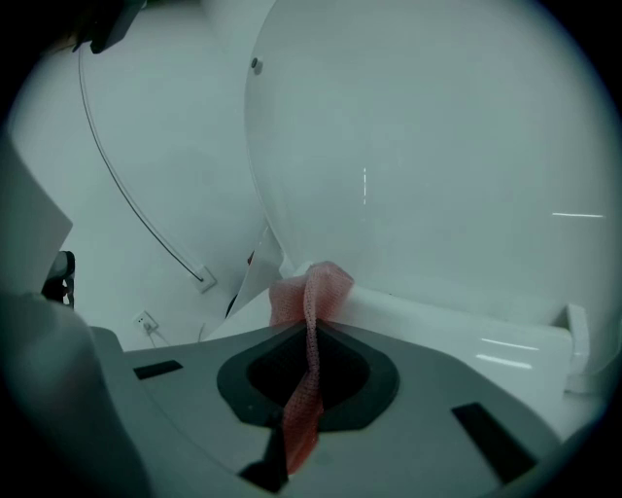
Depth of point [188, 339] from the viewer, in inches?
19.1 in.
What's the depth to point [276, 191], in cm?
Roughly 17.3 cm.
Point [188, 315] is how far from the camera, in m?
The depth is 0.499 m.
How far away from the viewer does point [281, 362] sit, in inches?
2.8 in from the camera.
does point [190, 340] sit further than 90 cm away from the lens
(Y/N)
N
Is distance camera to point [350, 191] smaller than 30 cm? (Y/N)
Y
